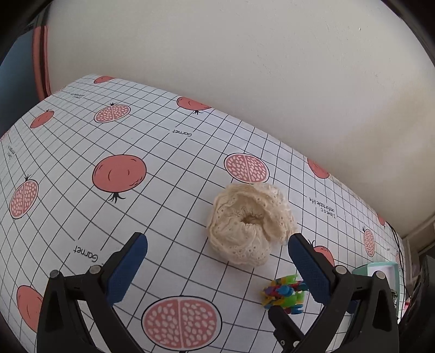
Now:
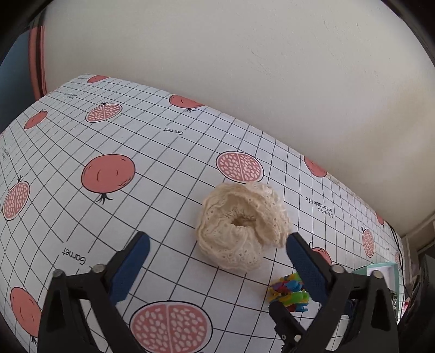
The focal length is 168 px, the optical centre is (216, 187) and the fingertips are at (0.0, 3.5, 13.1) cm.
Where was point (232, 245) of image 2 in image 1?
[242, 242]
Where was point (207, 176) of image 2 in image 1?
[216, 177]
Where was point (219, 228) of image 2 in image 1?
[230, 226]
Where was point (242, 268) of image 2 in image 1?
[251, 263]
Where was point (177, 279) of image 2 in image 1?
[188, 274]
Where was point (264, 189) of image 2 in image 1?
[271, 189]
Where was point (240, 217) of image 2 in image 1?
[248, 216]
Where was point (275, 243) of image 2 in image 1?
[282, 240]
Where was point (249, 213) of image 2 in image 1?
[258, 212]
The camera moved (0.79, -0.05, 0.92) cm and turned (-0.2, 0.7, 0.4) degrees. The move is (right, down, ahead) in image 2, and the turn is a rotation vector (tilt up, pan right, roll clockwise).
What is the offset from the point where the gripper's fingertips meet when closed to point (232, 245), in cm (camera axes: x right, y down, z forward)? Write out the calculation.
Match in image 1: (242, 242)
Lens distortion: small
With the camera's turn undone = (242, 242) rotated by (0.2, -0.7, -0.4) degrees = (240, 241)
Disparity in x = 240 - 232 = 8 px, too small to triangulate
Depth ≈ 12.7 cm
Right of the camera ≈ 1.3 cm
Down from the camera ≈ 4.7 cm
Offset = (right, down, depth) - fingertips = (1.3, 4.7, 12.7) - (0.0, 3.5, 13.1) = (1.3, 1.2, -0.4) cm
If I closed now, would that point be between the fingertips? maybe
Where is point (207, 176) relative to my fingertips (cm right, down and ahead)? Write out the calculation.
Match in image 1: (216, 177)
Lens distortion: small
With the camera's turn undone = (216, 177) rotated by (0.2, -0.7, -0.4) degrees = (214, 176)
Disparity in x = 214 - 207 = 7 px, too small to triangulate
Depth ≈ 20.5 cm
Right of the camera = (x - centre x) * depth / focal length = (207 - 216) * 20.5 / 168 = -1.1 cm
Down from the camera = (y - centre y) * depth / focal length = (176 - 187) * 20.5 / 168 = -1.3 cm
Offset = (right, down, depth) - fingertips = (-1.1, -1.3, 20.5) - (0.0, 3.5, 13.1) = (-1.1, -4.8, 7.4) cm
If I closed now, would that point be between the fingertips? no
